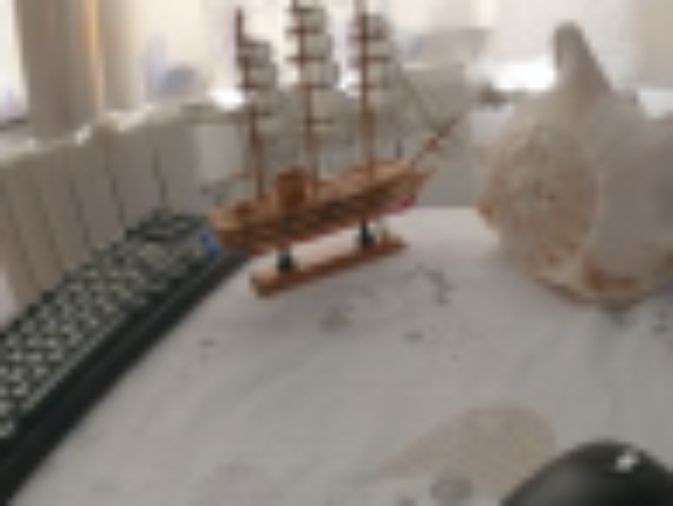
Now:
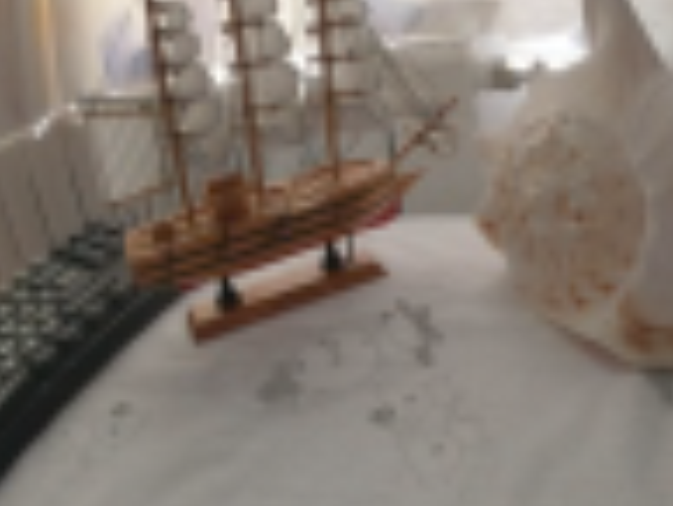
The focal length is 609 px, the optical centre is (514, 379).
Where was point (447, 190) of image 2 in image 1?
[449, 186]
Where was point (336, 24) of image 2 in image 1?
[372, 59]
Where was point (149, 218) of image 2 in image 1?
[231, 198]
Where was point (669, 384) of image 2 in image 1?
[619, 314]
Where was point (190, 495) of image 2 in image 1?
[275, 390]
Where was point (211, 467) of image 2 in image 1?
[289, 373]
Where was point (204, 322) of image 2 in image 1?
[267, 282]
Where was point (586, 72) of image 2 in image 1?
[555, 95]
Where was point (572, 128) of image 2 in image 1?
[545, 135]
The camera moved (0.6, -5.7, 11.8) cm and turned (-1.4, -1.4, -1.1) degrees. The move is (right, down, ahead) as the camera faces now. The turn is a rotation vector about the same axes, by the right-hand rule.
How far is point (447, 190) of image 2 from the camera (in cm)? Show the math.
In image 1: (449, 186)
Lens distortion: too large to triangulate
Depth by eye ≈ 61.1 cm
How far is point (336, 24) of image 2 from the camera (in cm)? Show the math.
In image 1: (372, 59)
Lens distortion: too large to triangulate
Depth by eye ≈ 28.2 cm
